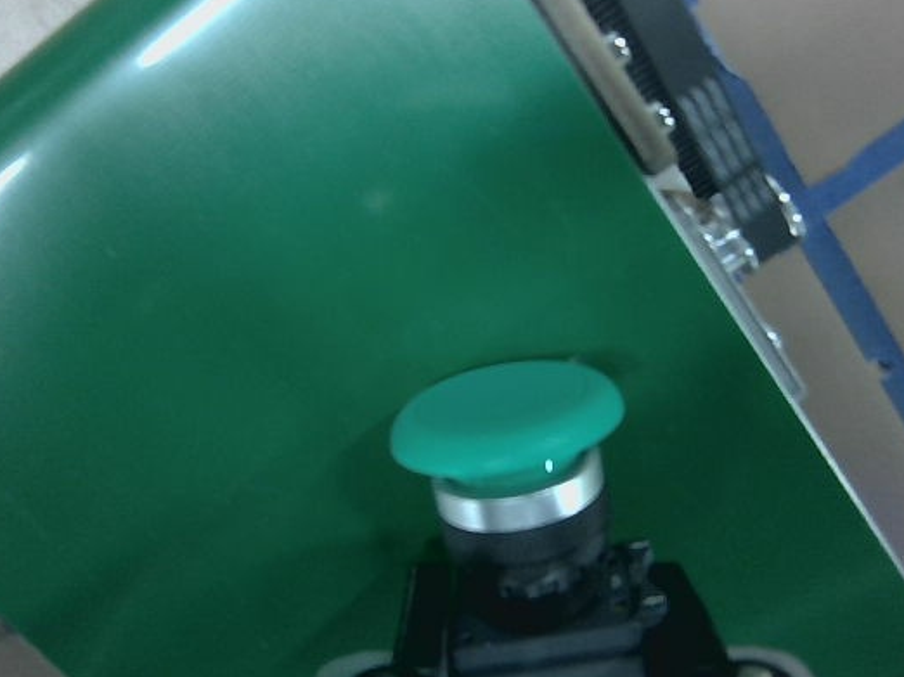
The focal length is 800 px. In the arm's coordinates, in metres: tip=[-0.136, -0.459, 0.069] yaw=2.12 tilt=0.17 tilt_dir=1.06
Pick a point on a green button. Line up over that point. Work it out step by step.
Green button: pixel (504, 428)
Going straight down, the gripper lands at: (543, 611)
Offset right in the picture ≈ -0.009 m
Offset up in the picture ≈ 0.047 m
Picture right, in the arm's axes = (cos(yaw), sin(yaw)) = (cos(2.12), sin(2.12)) = (-0.522, 0.853)
Picture up, in the arm's axes = (-sin(yaw), cos(yaw)) = (-0.853, -0.522)
Move = offset right × picture right + offset up × picture up = -0.009 × (-0.522, 0.853) + 0.047 × (-0.853, -0.522) = (-0.035, -0.032) m
New position = tip + move = (-0.136, -0.459) + (-0.035, -0.032) = (-0.171, -0.491) m
Distance to move = √((-0.035)² + (-0.032)²) = 0.047 m
Lined up before the move (within 0.02 m)? 0.047 ≥ 0.02, so no
